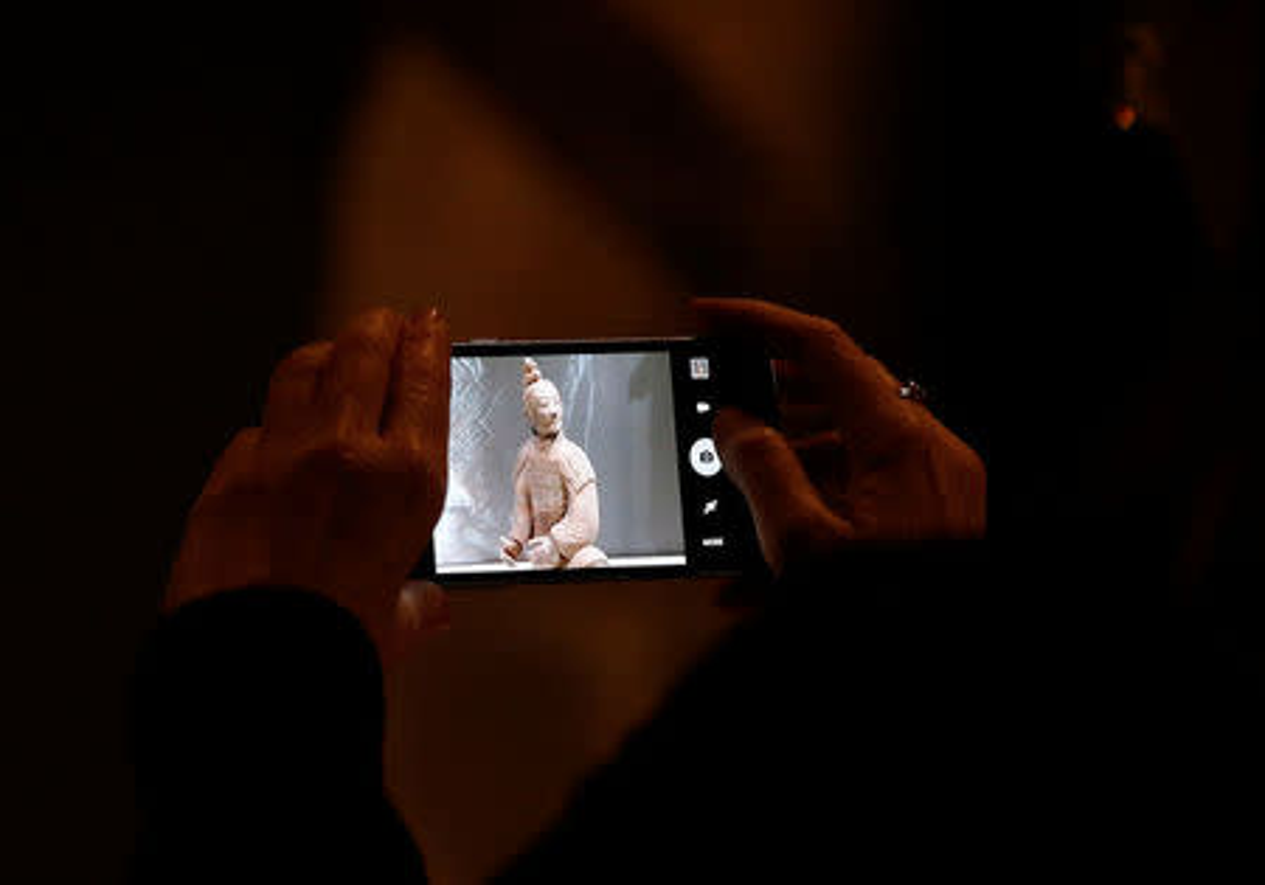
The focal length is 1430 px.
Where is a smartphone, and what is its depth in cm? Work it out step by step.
Position in the image: (594, 462)
Endpoints: (448, 493), (774, 422)
Apparent size = sqrt((774 - 448)^2 + (493 - 422)^2) = 334 px
Physical size: about 10.2 cm
Depth = focal length * physical size / apparent size = 1430 * 10.2 / 334 = 43.7 cm
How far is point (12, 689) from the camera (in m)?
0.46
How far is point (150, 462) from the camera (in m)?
0.47
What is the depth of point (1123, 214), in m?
0.51
